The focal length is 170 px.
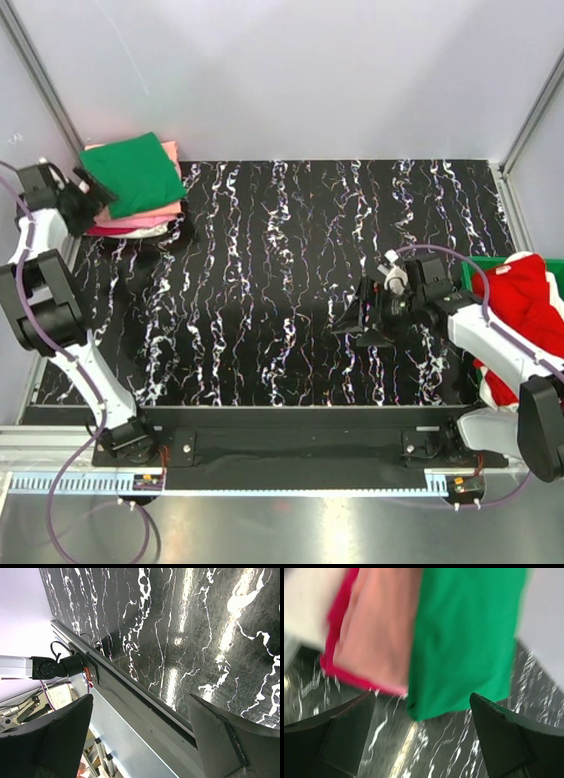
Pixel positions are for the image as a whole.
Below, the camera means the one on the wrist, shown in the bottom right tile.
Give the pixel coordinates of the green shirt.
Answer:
[467, 634]

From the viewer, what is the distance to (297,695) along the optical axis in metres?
0.210

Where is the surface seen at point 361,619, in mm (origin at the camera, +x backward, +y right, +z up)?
(-161, -60, 52)

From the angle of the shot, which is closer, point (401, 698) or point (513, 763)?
point (513, 763)

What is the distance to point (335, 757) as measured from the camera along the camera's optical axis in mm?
82

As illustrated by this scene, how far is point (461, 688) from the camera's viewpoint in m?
0.196

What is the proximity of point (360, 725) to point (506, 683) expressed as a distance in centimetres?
22.8

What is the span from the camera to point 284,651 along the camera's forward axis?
0.199m

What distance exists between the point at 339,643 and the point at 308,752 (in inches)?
4.75

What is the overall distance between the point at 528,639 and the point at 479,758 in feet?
1.109

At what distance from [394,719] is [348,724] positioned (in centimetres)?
19.6

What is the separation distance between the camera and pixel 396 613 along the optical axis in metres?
0.172

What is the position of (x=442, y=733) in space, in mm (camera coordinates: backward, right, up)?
(-343, 35, -119)

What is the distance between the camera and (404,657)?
7.33 inches

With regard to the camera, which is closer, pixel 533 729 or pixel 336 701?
pixel 533 729

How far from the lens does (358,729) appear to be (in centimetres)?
10.9

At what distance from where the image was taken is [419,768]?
12.59 inches
